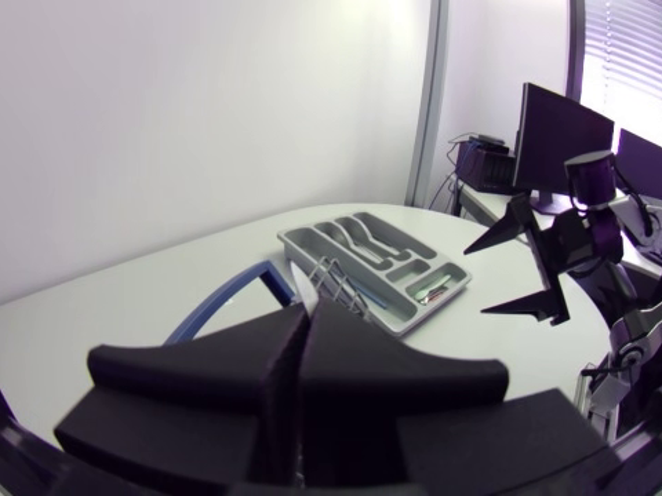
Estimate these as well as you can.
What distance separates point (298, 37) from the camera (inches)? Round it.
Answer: 28 in
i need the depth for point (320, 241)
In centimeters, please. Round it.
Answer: 71 cm
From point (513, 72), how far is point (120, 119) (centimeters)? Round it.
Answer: 213 cm
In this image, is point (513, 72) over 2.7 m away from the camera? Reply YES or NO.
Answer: NO
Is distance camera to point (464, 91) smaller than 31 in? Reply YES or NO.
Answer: NO
